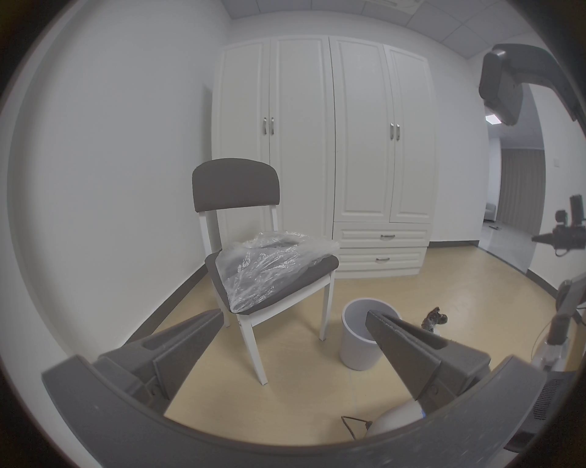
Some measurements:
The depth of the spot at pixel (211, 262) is 20.6 in.
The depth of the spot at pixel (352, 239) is 40.7 in.
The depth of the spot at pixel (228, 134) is 34.0 in.
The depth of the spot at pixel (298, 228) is 40.8 in.
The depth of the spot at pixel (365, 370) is 18.9 in.
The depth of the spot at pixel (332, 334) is 26.9 in.
